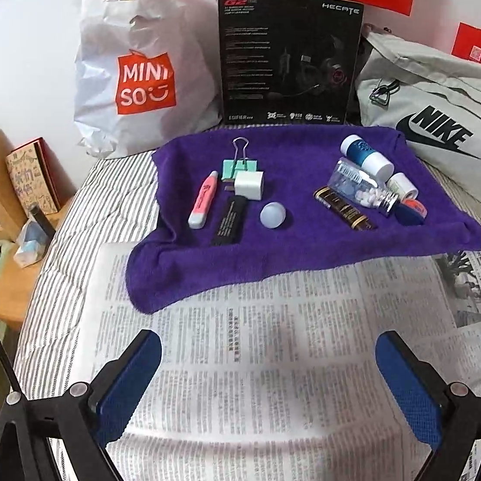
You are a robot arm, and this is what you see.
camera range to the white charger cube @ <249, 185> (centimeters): 27.9
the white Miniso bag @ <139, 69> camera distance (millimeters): 247
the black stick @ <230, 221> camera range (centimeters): 26.5
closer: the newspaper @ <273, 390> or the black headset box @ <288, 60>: newspaper
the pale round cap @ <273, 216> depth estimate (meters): 0.259
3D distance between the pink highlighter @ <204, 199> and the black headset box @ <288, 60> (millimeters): 257
